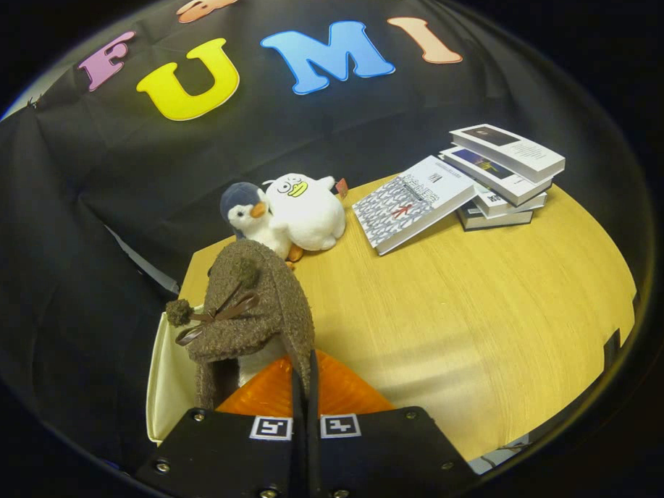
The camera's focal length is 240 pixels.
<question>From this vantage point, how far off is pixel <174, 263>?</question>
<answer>34.2 in</answer>
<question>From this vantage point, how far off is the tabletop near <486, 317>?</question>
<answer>11.7 in</answer>
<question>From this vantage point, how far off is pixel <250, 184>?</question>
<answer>17.4 in</answer>
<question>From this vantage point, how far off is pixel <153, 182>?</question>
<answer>24.5 in</answer>
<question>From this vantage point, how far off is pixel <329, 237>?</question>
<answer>20.0 in</answer>
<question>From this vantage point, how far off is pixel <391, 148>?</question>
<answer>28.4 in</answer>
